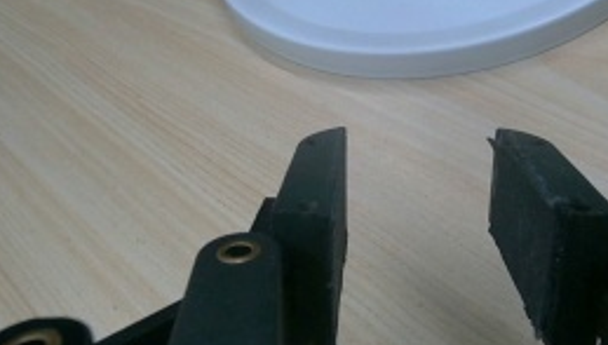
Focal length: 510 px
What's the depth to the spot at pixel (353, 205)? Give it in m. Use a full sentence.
The distance between the lens and the spot at pixel (353, 205) is 0.157 metres.
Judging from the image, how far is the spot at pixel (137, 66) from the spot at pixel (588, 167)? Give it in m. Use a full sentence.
The distance from the spot at pixel (137, 66) to the spot at pixel (588, 167) is 0.182 metres.
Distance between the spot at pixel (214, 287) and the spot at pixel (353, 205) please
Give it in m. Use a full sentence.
Going straight from the spot at pixel (214, 287) to the spot at pixel (353, 205) covers 0.097 metres.
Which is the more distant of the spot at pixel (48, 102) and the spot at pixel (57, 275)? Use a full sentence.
Of the spot at pixel (48, 102) and the spot at pixel (57, 275), the more remote from the camera is the spot at pixel (48, 102).
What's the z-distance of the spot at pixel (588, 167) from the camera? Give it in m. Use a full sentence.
The distance from the camera to the spot at pixel (588, 167) is 0.138 metres.
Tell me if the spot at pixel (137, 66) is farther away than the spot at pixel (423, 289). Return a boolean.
True
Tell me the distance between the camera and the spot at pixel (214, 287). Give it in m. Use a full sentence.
Along the camera's viewing axis, the spot at pixel (214, 287) is 0.065 metres out.
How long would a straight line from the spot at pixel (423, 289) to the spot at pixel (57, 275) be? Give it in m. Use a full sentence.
Going straight from the spot at pixel (423, 289) to the spot at pixel (57, 275) covers 0.119 metres.
